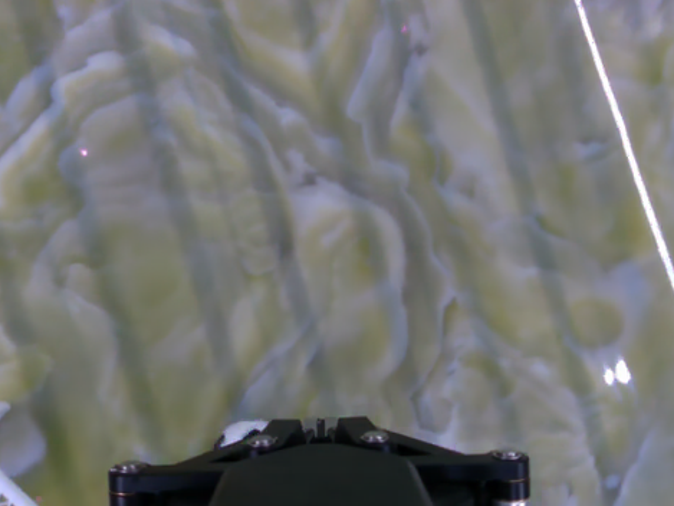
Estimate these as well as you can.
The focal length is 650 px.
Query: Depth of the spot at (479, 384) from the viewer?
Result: 30.7 cm
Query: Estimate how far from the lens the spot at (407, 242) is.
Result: 30.4 cm
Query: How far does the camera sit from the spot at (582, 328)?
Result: 31.4 cm
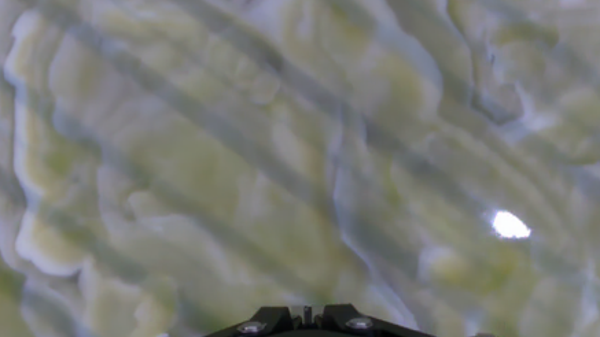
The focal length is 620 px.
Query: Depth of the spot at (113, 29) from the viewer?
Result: 28.3 cm
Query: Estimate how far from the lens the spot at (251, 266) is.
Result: 29.2 cm
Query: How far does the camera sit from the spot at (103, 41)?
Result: 28.3 cm
